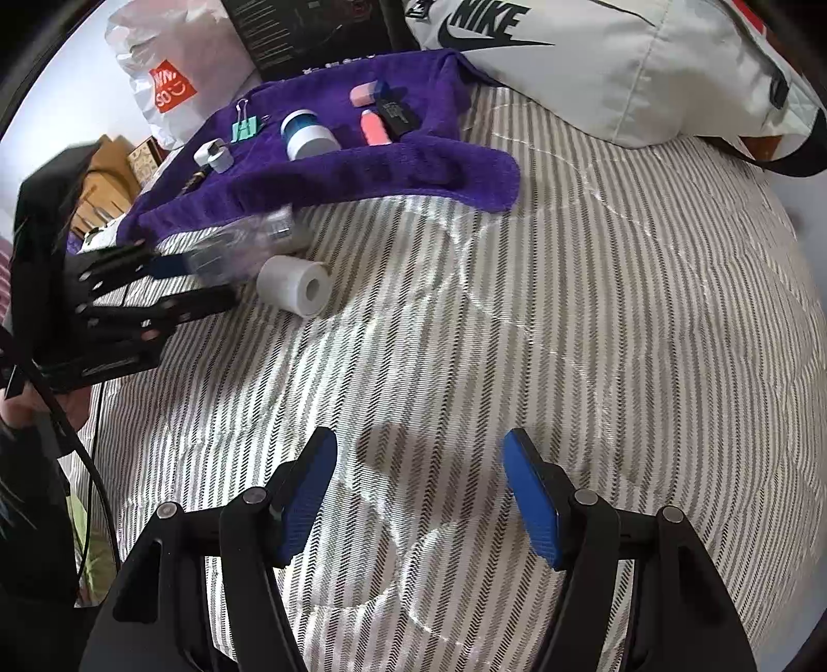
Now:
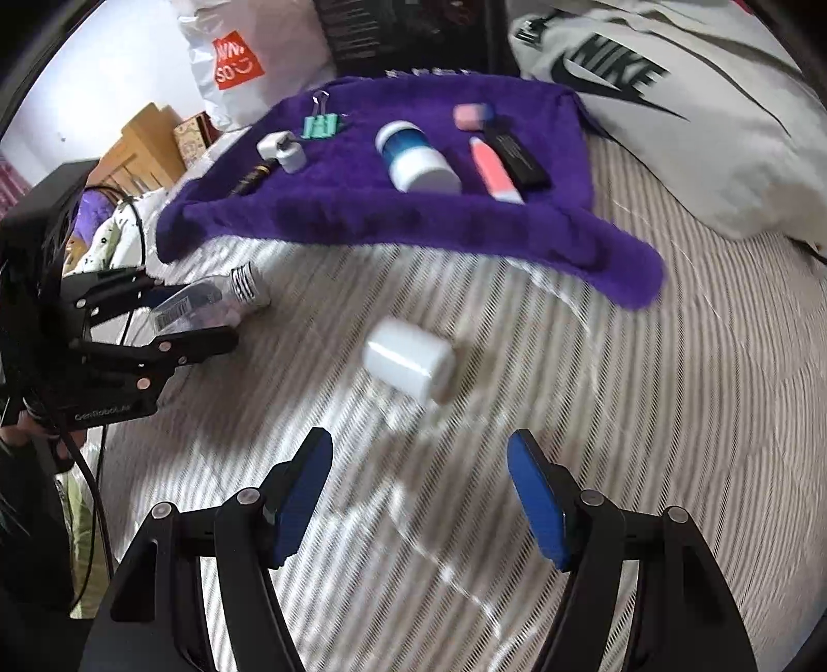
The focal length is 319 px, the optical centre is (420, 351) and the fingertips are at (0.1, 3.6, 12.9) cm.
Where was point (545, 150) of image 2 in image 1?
[426, 106]
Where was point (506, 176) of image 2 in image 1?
[383, 133]
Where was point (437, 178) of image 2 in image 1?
[319, 145]
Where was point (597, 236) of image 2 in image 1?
[444, 154]
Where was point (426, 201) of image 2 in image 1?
[307, 164]
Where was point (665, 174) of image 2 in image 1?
[551, 102]
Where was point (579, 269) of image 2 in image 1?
[441, 189]
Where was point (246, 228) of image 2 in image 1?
[187, 223]
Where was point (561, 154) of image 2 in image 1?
[433, 104]
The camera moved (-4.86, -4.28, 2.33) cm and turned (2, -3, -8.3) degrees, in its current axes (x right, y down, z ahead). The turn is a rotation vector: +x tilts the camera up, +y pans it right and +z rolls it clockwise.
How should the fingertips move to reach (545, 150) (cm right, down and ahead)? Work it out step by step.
Same point in image 1: (426, 106)
Lens distortion: too large to triangulate
Estimated depth ~ 19.6 cm
Right of the camera ~ 9.6 cm
Down from the camera ~ -15.5 cm
Offset = (right, down, depth) - fingertips = (9.6, -15.5, 19.6) - (0.1, 3.6, 12.9) = (9.5, -19.1, 6.7) cm
If I closed now, would that point be between the fingertips? no
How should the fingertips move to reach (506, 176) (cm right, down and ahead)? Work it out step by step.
Same point in image 1: (383, 133)
Lens distortion: too large to triangulate
Estimated depth ~ 17.6 cm
Right of the camera ~ 5.5 cm
Down from the camera ~ -11.2 cm
Offset = (right, down, depth) - fingertips = (5.5, -11.2, 17.6) - (0.1, 3.6, 12.9) = (5.4, -14.8, 4.7) cm
If I closed now, would that point be between the fingertips? no
